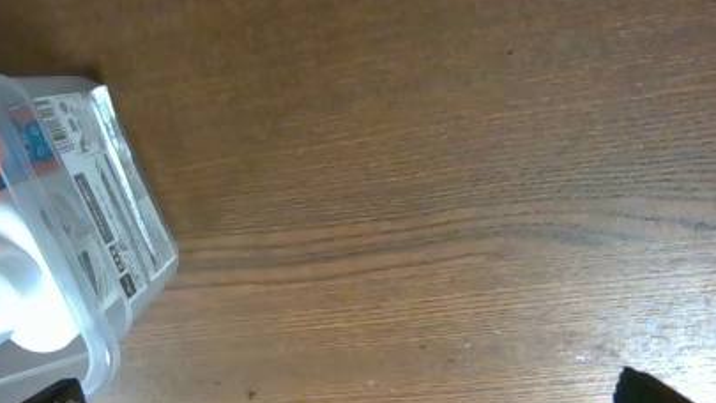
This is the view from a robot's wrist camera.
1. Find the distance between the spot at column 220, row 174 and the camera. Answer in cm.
~28.6 centimeters
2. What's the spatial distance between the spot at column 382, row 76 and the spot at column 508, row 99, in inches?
~2.3 inches
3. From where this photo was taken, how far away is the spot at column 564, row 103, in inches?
~10.3 inches
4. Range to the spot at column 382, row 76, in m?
~0.266 meters
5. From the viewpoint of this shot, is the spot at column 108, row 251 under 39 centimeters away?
yes
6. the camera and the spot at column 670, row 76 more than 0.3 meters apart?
no
